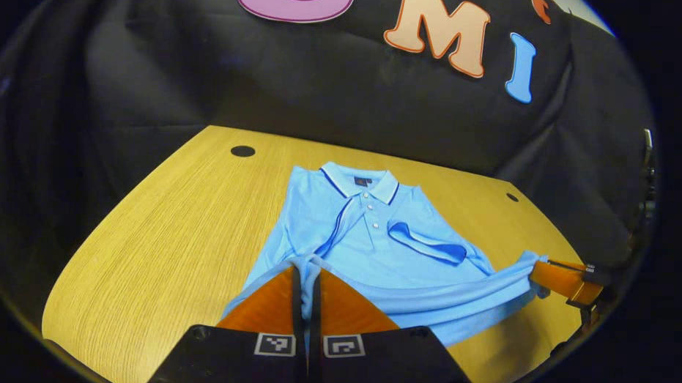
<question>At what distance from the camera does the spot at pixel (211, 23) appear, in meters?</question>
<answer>around 0.339 meters</answer>
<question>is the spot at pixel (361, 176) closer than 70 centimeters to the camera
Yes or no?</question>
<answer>yes</answer>
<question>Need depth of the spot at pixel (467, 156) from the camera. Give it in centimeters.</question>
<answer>around 64.8 centimeters</answer>
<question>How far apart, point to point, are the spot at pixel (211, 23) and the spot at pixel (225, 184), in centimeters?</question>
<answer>around 43.5 centimeters</answer>
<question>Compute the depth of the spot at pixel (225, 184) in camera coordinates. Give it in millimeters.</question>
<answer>around 339 millimeters</answer>
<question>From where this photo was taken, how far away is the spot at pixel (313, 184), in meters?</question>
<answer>around 0.400 meters</answer>
